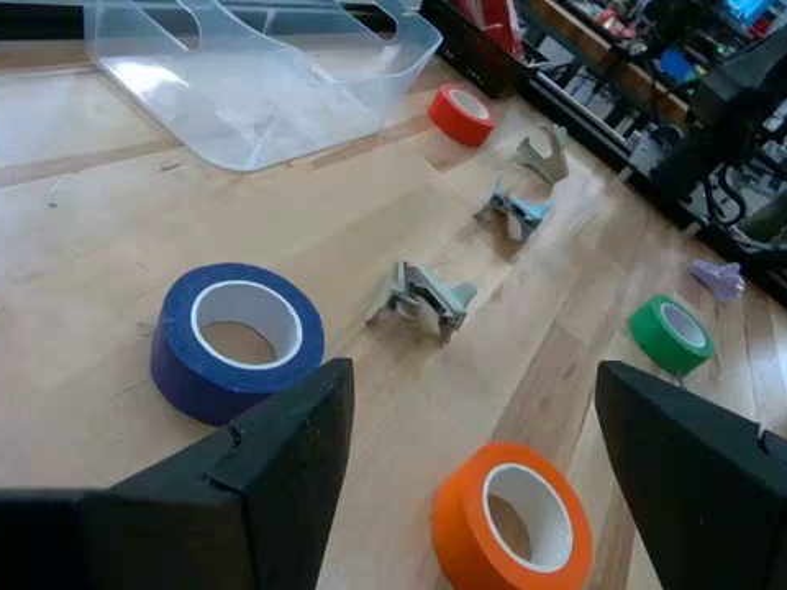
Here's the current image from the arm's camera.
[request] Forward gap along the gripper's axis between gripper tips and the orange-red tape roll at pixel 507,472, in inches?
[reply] Something like 3.6 inches.
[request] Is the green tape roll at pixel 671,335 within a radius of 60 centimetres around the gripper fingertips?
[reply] Yes
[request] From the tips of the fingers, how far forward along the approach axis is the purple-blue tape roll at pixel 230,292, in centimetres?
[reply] The purple-blue tape roll at pixel 230,292 is 10.7 centimetres ahead.
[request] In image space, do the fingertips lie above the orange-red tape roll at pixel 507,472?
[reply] Yes.
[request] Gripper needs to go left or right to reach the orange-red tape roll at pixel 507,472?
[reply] From what I can see, right.
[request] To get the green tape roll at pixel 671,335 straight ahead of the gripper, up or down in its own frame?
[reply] To aim directly at the green tape roll at pixel 671,335, the end effector must shift, in its own frame, down.
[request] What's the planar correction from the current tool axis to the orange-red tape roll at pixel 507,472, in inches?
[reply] To center the orange-red tape roll at pixel 507,472 on the tool axis, the gripper moves 0.9 inches right and 3.6 inches down.
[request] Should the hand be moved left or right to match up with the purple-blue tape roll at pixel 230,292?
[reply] I'm going with left.
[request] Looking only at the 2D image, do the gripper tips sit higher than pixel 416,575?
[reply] Yes.
